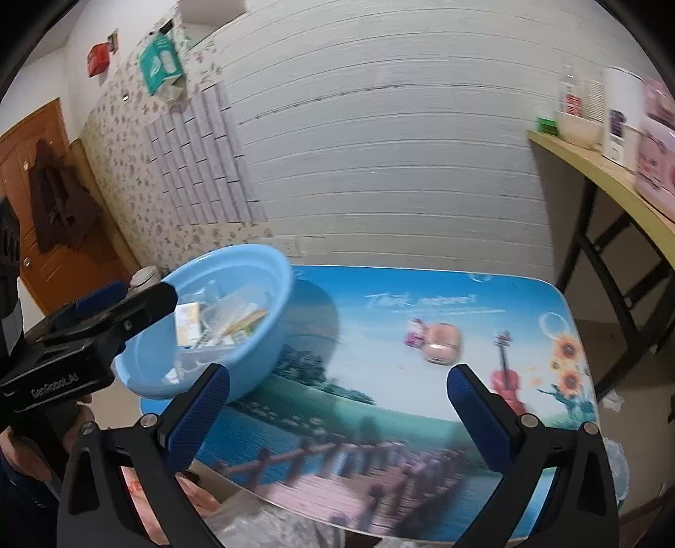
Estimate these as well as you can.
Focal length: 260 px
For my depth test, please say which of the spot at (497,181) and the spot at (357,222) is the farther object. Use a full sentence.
Looking at the spot at (497,181) and the spot at (357,222), the one further back is the spot at (357,222).
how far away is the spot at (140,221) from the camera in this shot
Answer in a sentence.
The camera's distance to the spot at (140,221) comes out to 1.326 m.
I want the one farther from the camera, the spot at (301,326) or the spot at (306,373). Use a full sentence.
Between the spot at (301,326) and the spot at (306,373), the more distant from the lens is the spot at (301,326).
